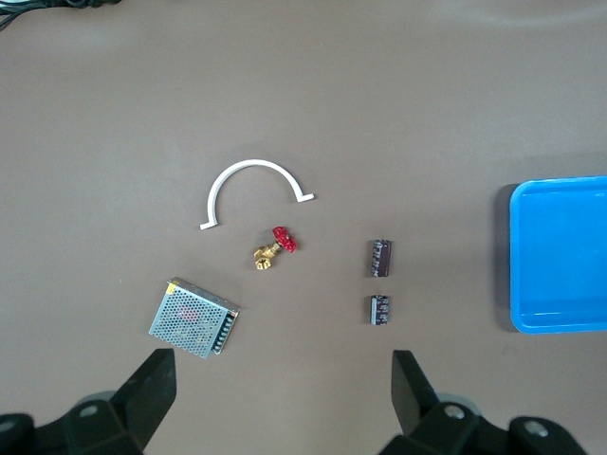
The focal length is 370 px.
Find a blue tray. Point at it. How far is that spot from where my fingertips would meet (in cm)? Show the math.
Where the fingertips would meet: at (283, 370), depth ≈ 16.4 cm
Blue tray: at (557, 213), depth ≈ 63.8 cm
Ahead = object depth − fingertip depth = 63.8 − 16.4 = 47.4 cm
Right of the fingertips ≈ 44.9 cm
Down from the fingertips ≈ -9.3 cm
Total distance = √(ahead² + right² + down²) = √(47.4² + 44.9² + (-9.3)²) = 65.9 cm
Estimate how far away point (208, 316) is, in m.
0.638
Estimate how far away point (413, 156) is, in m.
0.635
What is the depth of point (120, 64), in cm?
62.6
